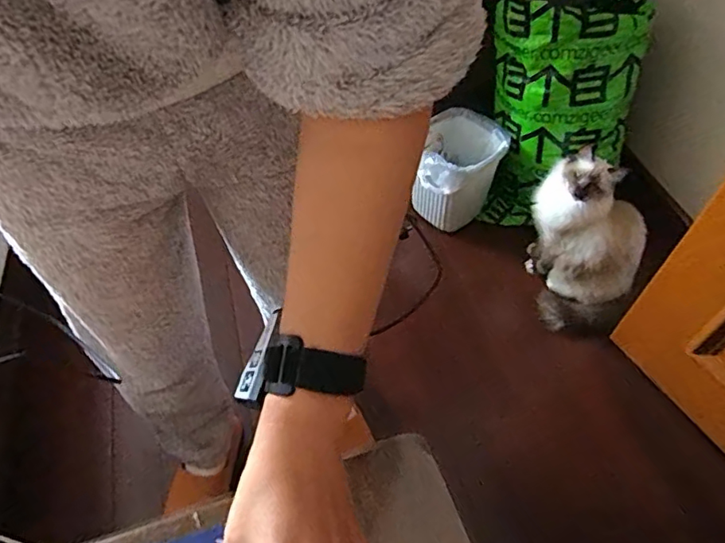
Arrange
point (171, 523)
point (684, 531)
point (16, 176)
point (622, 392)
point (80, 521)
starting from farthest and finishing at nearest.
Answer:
1. point (622, 392)
2. point (684, 531)
3. point (80, 521)
4. point (16, 176)
5. point (171, 523)

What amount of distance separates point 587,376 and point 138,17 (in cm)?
120.9

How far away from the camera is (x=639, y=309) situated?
1100mm

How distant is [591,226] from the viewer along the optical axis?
115.4cm

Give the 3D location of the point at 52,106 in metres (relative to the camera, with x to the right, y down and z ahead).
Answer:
(-0.136, -0.073, 0.234)

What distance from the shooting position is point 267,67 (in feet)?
0.87

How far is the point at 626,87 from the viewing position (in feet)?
3.83

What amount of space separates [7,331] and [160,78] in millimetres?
950

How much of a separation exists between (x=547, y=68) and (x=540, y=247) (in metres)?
0.40

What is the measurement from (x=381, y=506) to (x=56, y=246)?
402 mm

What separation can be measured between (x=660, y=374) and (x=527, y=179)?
53.5 cm

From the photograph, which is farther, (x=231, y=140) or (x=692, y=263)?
(x=692, y=263)

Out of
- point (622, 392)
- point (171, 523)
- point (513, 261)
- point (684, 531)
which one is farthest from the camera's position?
point (513, 261)

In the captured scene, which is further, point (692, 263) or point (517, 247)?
point (517, 247)

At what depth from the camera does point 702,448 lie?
42.57 inches

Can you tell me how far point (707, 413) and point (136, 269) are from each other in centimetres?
106.1

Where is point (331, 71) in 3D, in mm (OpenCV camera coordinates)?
(-15, -94, 250)

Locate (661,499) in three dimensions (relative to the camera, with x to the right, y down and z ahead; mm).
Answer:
(607, 462, 1091)

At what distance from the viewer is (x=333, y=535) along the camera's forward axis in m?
0.30

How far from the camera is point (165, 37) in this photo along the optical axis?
22.2 centimetres

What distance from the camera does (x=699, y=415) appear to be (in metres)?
1.06

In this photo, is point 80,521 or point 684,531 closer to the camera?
point 80,521

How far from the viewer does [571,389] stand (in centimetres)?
120.7
